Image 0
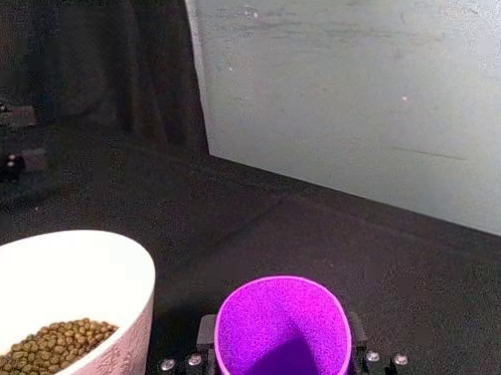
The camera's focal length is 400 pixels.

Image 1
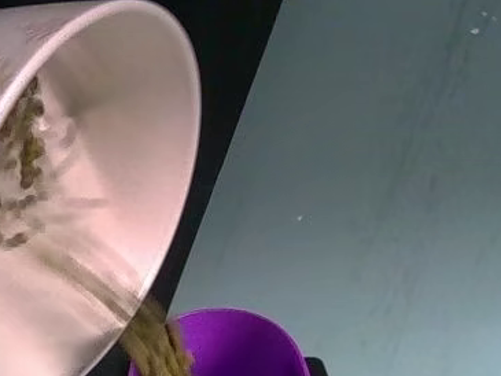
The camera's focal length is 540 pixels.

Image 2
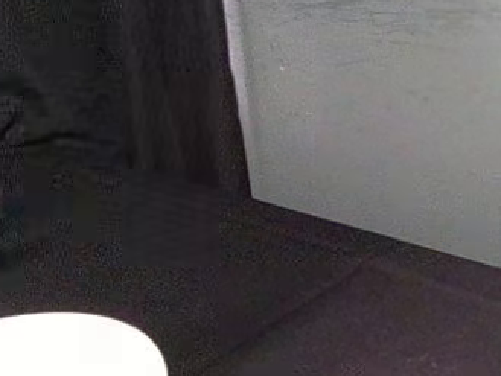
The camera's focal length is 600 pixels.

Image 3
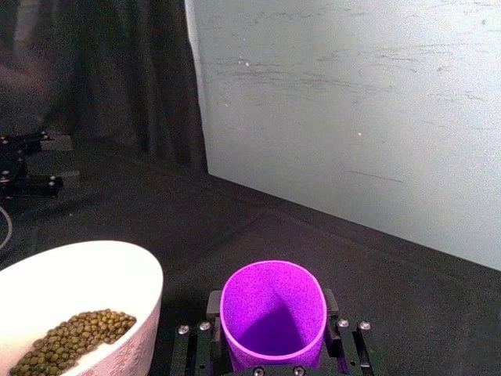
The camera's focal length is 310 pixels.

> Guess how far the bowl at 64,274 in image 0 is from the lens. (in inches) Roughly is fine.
~10in
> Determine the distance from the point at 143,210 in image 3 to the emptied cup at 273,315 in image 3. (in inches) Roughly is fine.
~14in
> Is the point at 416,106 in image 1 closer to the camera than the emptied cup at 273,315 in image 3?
no
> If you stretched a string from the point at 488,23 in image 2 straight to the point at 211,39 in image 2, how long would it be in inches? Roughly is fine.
~17in
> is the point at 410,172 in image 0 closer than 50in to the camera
yes
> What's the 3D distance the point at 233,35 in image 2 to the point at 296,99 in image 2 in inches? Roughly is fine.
~6in
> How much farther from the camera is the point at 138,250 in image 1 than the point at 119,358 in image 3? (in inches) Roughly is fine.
2in
